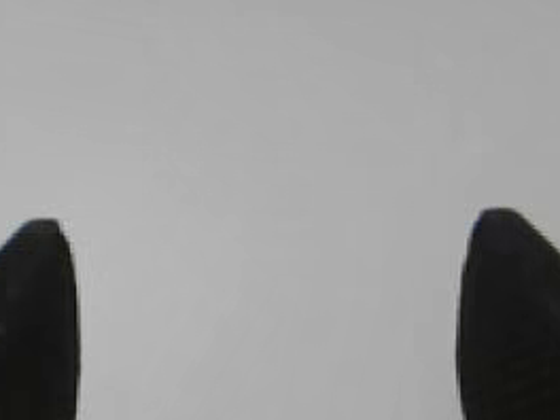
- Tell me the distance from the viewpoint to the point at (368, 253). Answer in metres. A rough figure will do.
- 0.37 m
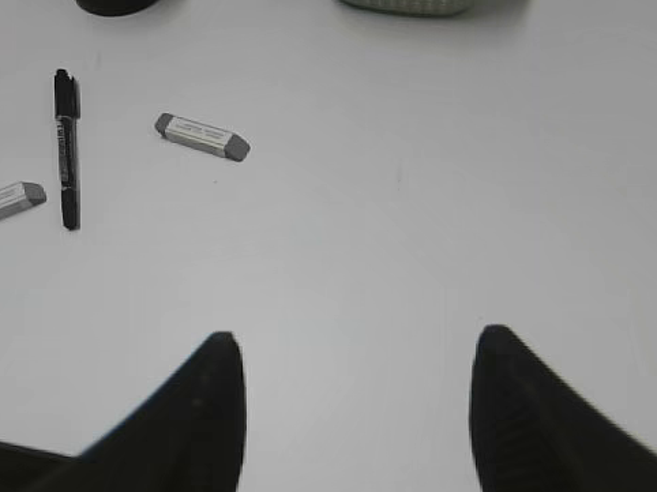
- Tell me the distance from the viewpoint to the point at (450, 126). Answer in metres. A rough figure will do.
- 0.46 m
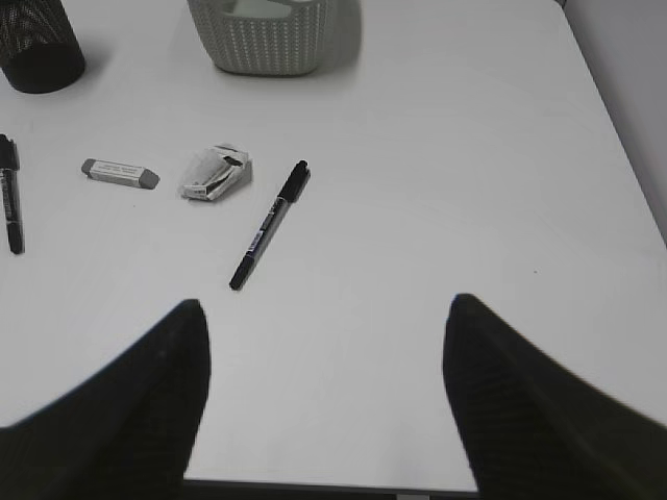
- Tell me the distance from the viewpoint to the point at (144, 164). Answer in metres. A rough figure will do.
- 0.47 m
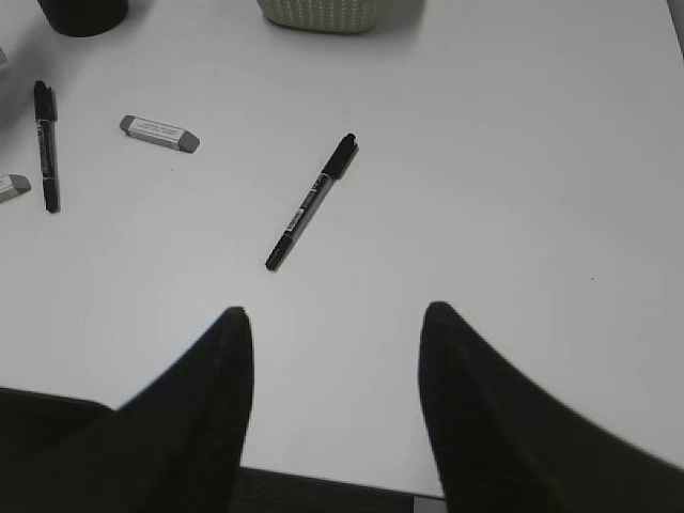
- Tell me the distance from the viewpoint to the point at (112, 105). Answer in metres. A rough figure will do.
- 0.46 m
